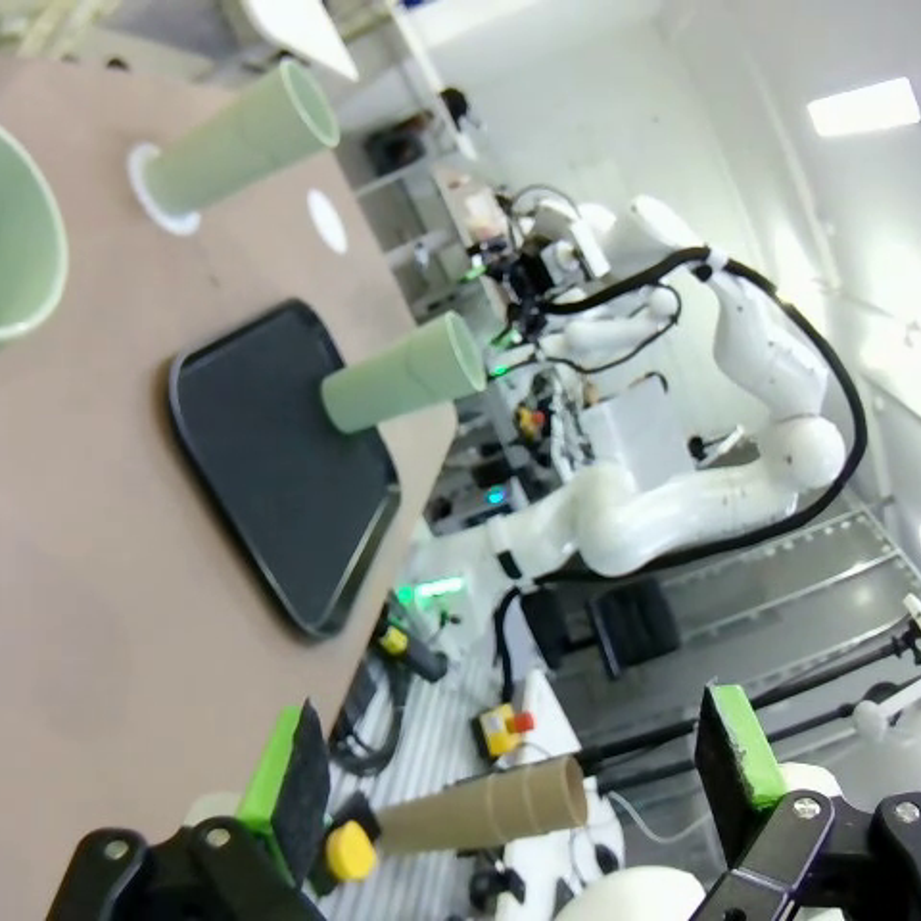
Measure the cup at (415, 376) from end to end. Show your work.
Actual size ≈ 17.2 cm
Edges: (331, 419), (477, 346)
Size in the image = √((477 − 331)² + (419 − 346)²) = 163 px
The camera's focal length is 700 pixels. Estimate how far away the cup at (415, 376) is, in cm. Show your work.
Depth = focal length × actual size / size in the image = 700 × 17.2 / 163 = 73.9 cm
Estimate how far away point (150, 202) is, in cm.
54.0
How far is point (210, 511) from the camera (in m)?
0.493
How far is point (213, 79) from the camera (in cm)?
130.0
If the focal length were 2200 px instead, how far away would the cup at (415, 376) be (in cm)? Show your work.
Depth = focal length × actual size / size in the image = 2200 × 17.2 / 163 = 232.1 cm
